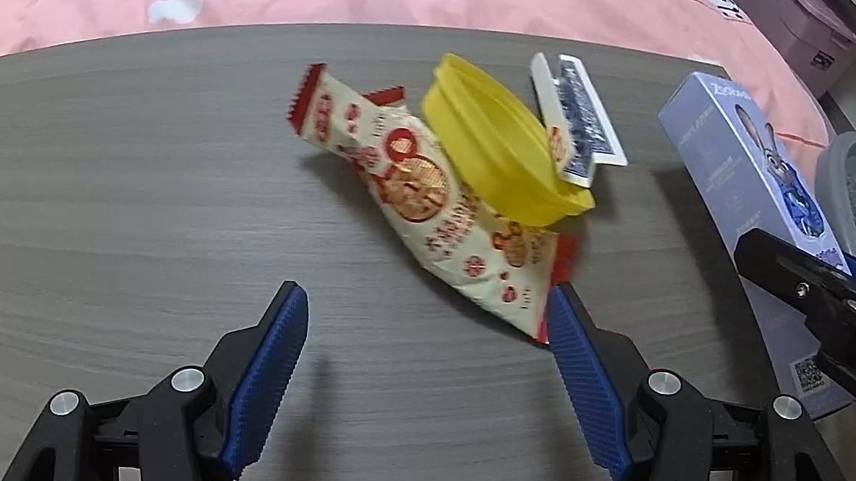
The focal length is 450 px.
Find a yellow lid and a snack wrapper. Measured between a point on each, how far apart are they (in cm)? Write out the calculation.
Yellow lid: at (490, 136), depth ≈ 13.5 cm
Snack wrapper: at (503, 264), depth ≈ 14.5 cm
Difference in the image plane ≈ 4.1 cm
Depth difference = 14.5 - 13.5 = 1.0 cm
Total distance = √(difference in the image plane² + depth difference²) = √(4.1² + 1.0²) = 4.2 cm
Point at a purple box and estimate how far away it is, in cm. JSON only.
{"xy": [738, 166], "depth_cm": 14.2}
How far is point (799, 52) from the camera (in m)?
1.282
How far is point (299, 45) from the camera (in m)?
0.227
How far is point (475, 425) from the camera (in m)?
0.128
